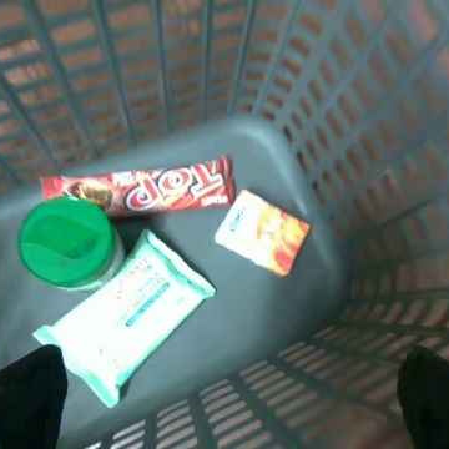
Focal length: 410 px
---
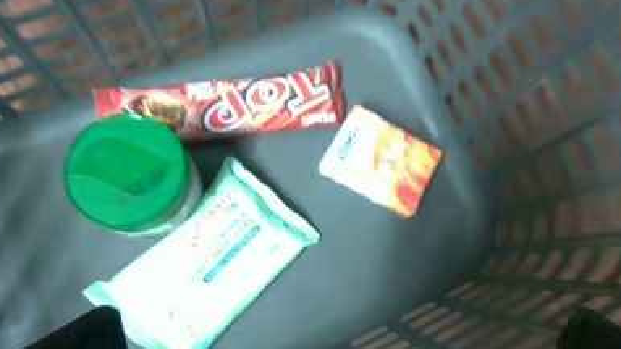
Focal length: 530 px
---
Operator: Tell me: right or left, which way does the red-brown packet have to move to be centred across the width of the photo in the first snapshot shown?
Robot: right
